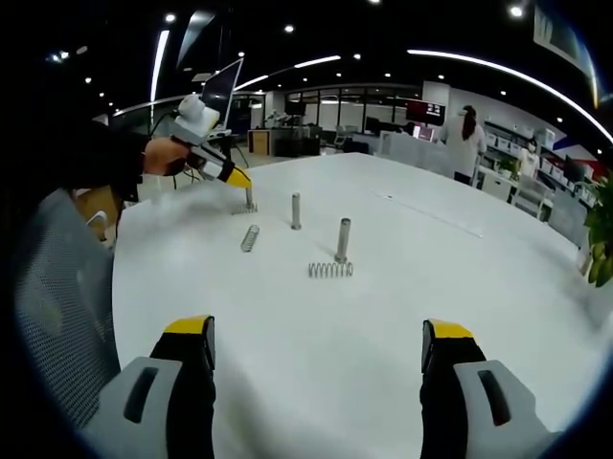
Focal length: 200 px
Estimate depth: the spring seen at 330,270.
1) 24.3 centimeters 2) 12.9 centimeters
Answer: 1) 24.3 centimeters
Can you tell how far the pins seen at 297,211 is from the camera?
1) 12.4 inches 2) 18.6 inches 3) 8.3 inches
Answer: 1) 12.4 inches
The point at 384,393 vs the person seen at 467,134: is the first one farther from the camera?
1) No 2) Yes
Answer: 1) No
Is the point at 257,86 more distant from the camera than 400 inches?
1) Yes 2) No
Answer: 2) No
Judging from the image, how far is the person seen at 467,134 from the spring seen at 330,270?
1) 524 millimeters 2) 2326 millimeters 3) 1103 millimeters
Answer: 2) 2326 millimeters
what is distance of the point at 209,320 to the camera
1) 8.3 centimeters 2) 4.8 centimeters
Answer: 1) 8.3 centimeters
